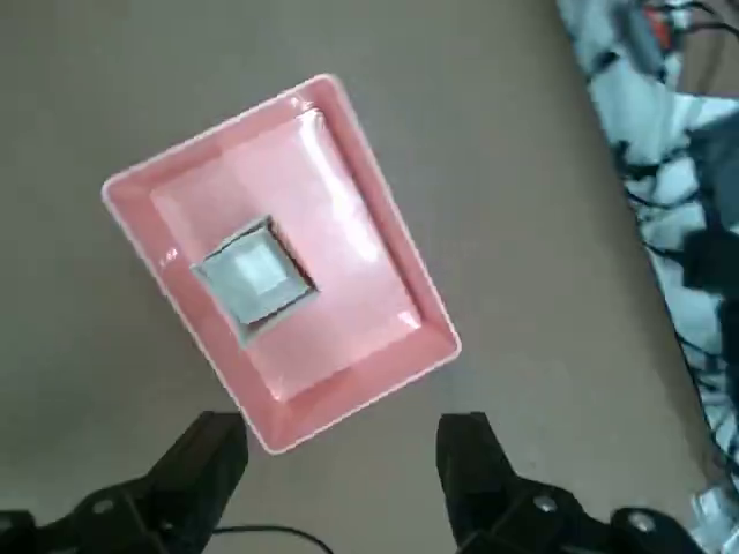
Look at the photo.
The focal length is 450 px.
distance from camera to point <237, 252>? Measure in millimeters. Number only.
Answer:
392
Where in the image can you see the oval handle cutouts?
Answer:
no oval handle cutouts in this image
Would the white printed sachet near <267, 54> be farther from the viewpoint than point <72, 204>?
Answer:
not in the image
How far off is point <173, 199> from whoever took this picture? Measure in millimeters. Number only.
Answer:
506
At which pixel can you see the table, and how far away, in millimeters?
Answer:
<543, 347>, 626 mm
